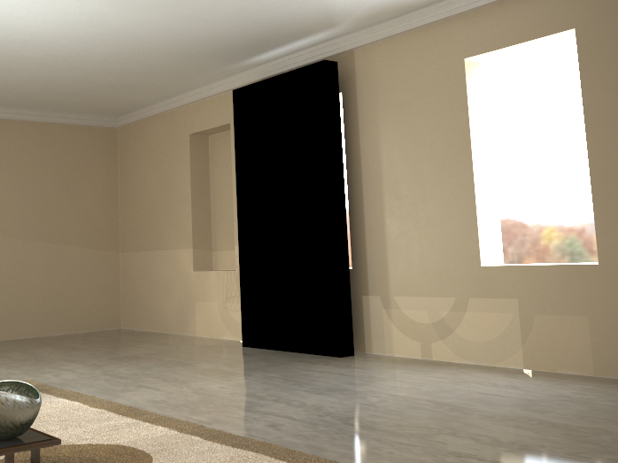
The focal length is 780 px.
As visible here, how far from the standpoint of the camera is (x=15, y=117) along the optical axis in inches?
312

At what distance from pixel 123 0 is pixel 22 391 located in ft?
9.42

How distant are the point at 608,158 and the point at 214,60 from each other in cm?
331

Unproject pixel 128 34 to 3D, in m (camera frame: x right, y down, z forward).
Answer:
(-1.30, -1.42, 5.50)

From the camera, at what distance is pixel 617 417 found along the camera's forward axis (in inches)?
137

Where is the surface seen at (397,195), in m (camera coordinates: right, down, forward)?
(0.62, -0.26, 5.56)

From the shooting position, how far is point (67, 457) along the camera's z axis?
118 inches

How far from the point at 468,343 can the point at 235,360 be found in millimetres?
1637

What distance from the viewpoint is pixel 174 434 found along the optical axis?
10.9 ft

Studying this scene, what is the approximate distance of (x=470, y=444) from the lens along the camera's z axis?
3074 millimetres

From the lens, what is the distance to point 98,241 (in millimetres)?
8521

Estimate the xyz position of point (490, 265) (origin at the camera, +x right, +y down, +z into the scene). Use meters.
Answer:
(1.14, 0.21, 5.11)

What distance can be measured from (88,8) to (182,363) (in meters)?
2.54

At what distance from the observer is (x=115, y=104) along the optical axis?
26.2ft

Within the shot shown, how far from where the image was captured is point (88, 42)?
5.64 meters

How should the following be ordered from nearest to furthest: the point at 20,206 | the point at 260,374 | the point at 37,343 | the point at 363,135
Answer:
the point at 260,374
the point at 363,135
the point at 37,343
the point at 20,206

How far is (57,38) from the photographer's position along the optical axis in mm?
5507

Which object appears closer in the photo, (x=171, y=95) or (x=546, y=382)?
(x=546, y=382)

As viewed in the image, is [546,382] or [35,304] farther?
[35,304]

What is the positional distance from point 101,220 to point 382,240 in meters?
4.02

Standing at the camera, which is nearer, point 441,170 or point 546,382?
point 546,382

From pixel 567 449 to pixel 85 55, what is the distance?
15.1 feet

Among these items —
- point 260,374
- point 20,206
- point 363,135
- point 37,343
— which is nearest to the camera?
point 260,374
